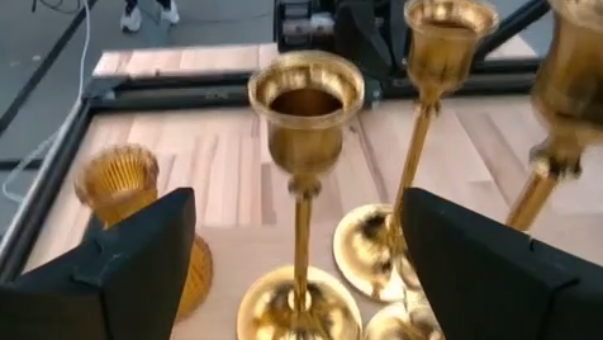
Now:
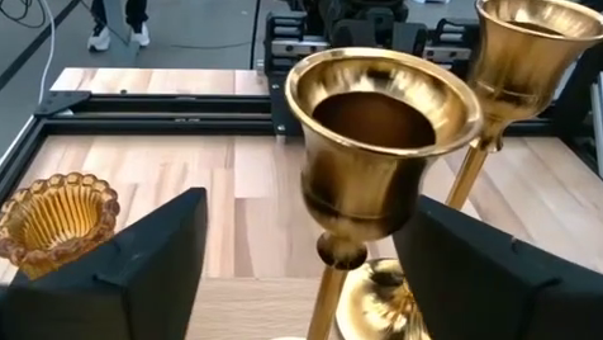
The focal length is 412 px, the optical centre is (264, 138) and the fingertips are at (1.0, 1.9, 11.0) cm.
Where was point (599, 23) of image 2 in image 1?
[491, 18]
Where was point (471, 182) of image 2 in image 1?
[427, 142]
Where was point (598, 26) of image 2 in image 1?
[490, 20]
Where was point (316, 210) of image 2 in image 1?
[279, 165]
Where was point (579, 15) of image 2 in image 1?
[480, 12]
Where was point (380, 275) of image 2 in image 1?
[367, 218]
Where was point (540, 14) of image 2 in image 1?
[453, 13]
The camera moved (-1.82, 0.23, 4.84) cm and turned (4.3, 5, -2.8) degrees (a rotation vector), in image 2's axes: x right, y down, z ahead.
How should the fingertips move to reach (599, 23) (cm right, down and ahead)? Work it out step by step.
Match in image 1: (491, 18)
Lens distortion: small
With the camera's turn undone = (491, 18) rotated by (-4.3, -5, 2.8) degrees = (447, 65)
Parallax in x = 447 − 599 = -152 px
Pixels from centre = 447 − 264 = 183 px
Depth = (focal length × move right − pixels from centre × move ahead) / parallax = (412 × (-1.82) − 183 × 4.84) / (-152) = (-749.84 − 885.72) / (-152) = -1635.56 / (-152) = 10.8 cm
Right of the camera = (x − centre x) × depth / focal length = (599 − 264) × 10.8 / 412 = 8.8 cm
Down from the camera = (y − centre y) × depth / focal length = (23 − 138) × 10.8 / 412 = -3.0 cm
Offset = (right, down, depth) − fingertips = (8.8, -3.0, 10.8) − (1.0, 1.9, 11.0) = (7.8, -4.9, -0.2) cm
Between the fingers? no
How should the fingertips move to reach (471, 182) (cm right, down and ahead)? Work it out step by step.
Match in image 1: (427, 142)
Lens distortion: small
With the camera's turn undone = (427, 142) rotated by (-4.3, -5, 2.8) degrees = (386, 179)
Parallax in x = 386 − 471 = -85 px
Pixels from centre = 386 − 264 = 122 px
Depth = (focal length × move right − pixels from centre × move ahead) / parallax = (412 × (-1.82) − 122 × 4.84) / (-85) = (-749.84 − 590.48) / (-85) = -1340.32 / (-85) = 15.8 cm
Right of the camera = (x − centre x) × depth / focal length = (471 − 264) × 15.8 / 412 = 7.9 cm
Down from the camera = (y − centre y) × depth / focal length = (182 − 138) × 15.8 / 412 = 1.7 cm
Offset = (right, down, depth) − fingertips = (7.9, 1.7, 15.8) − (1.0, 1.9, 11.0) = (6.9, -0.2, 4.8) cm
Between the fingers? no
